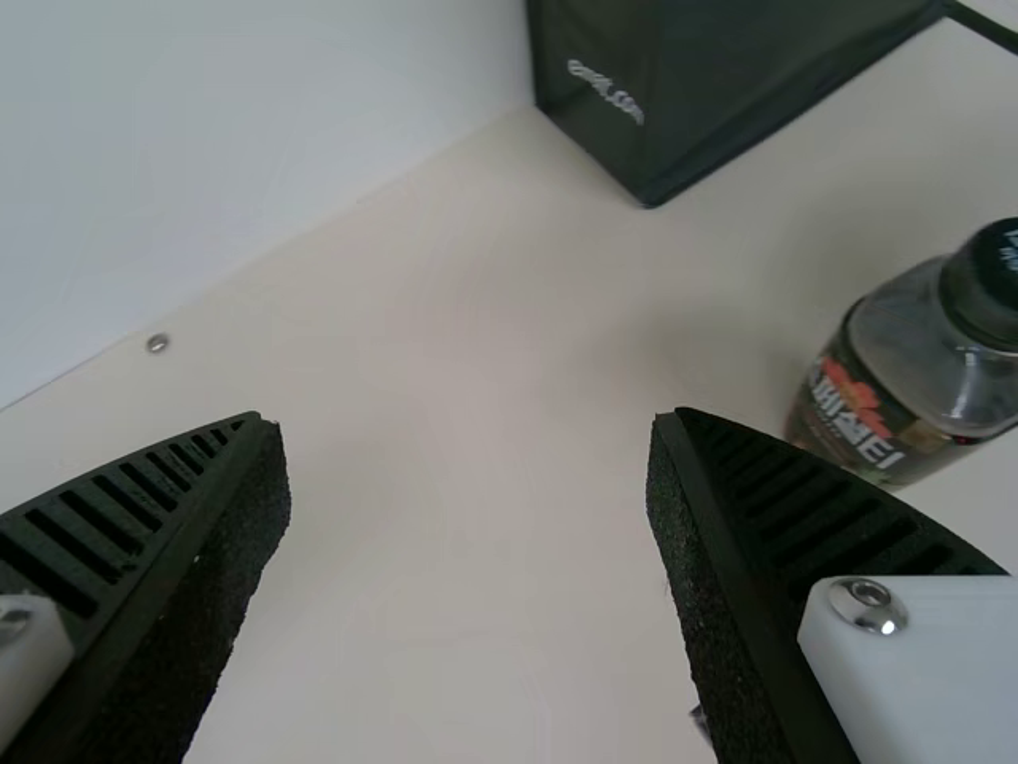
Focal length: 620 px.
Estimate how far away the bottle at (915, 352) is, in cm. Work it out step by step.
Physical span ~ 6.8 cm
Opposite edges: (879, 287), (971, 451)
Span in the image = sqrt((971 - 879)**2 + (451 - 287)**2) = 188 px
Depth = focal length * physical span / span in the image = 620 * 6.8 / 188 = 22.4 cm
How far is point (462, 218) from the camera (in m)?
0.42
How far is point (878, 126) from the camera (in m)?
0.42
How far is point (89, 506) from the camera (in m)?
0.09
